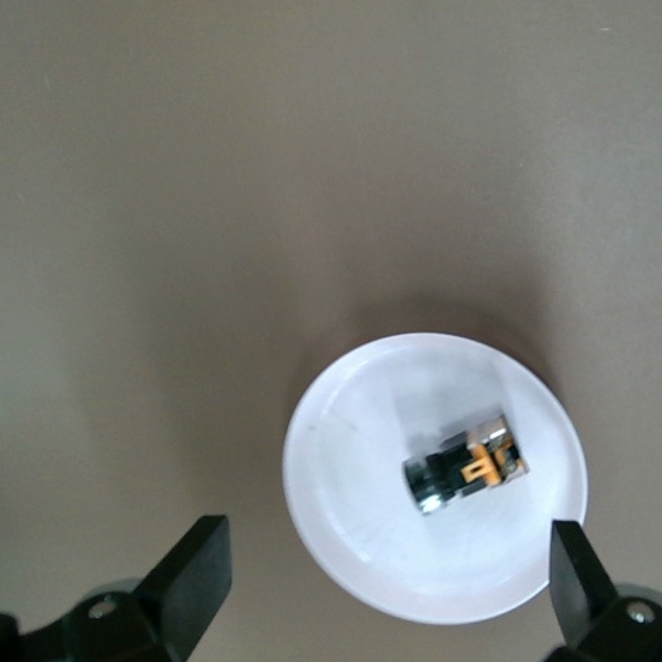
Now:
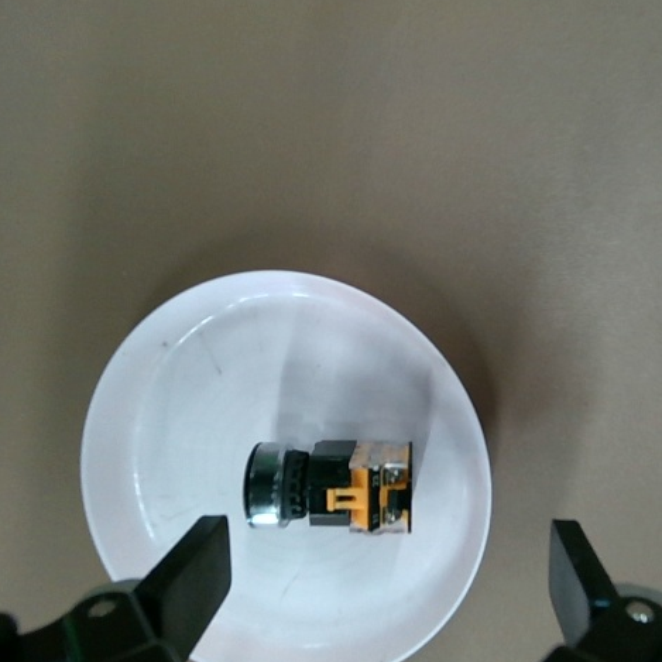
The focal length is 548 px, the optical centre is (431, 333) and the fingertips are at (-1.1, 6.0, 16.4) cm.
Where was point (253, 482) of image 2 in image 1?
[413, 486]
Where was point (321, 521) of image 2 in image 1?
[468, 491]
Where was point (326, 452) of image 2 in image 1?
[449, 446]
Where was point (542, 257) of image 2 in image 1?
[527, 251]
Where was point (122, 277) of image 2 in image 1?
[262, 398]
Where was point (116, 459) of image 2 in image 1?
[318, 517]
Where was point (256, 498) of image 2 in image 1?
[420, 495]
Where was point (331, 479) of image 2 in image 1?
[461, 461]
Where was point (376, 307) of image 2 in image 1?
[435, 338]
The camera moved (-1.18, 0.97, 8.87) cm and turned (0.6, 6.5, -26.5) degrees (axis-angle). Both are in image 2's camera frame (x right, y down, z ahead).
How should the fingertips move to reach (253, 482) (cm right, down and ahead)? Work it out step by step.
In image 1: (413, 486)
Lens distortion: small
Without the rotation = (413, 486) rotated by (-0.6, -6.5, 26.5) degrees = (283, 456)
Shift in x = 283 − 253 = 30 px
Pixels from centre = 283 − 431 = -148 px
Depth = (focal length × move right − pixels from centre × move ahead) / shift = (548 × (-1.18) − (-148) × 8.87) / 30 = (-646.64 − (-1312.76)) / 30 = 666.12 / 30 = 22.2 cm
Right of the camera = (x − centre x) × depth / focal length = (253 − 431) × 22.2 / 548 = -7.2 cm
Down from the camera = (y − centre y) × depth / focal length = (482 − 333) × 22.2 / 548 = 6.0 cm
Offset = (right, down, depth) − fingertips = (-7.2, 6.0, 22.2) − (-1.1, 6.0, 16.4) = (-6.1, 0.0, 5.8) cm
If I closed now, would that point be between the fingertips? no
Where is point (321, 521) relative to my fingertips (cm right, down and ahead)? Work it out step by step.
In image 1: (468, 491)
Lens distortion: small
Without the rotation = (468, 491) rotated by (-0.6, -6.5, 26.5) degrees = (332, 484)
Shift in y = 484 − 521 = -37 px
Pixels from centre = 484 − 333 = 151 px
Depth = (focal length × move down − pixels from centre × move ahead) / shift = (548 × 0.97 − 151 × 8.87) / (-37) = (531.56 − 1339.37) / (-37) = -807.81 / (-37) = 21.8 cm
Right of the camera = (x − centre x) × depth / focal length = (321 − 431) × 21.8 / 548 = -4.4 cm
Down from the camera = (y − centre y) × depth / focal length = (521 − 333) × 21.8 / 548 = 7.5 cm
Offset = (right, down, depth) − fingertips = (-4.4, 7.5, 21.8) − (-1.1, 6.0, 16.4) = (-3.3, 1.5, 5.4) cm
If I closed now, would that point be between the fingertips? no
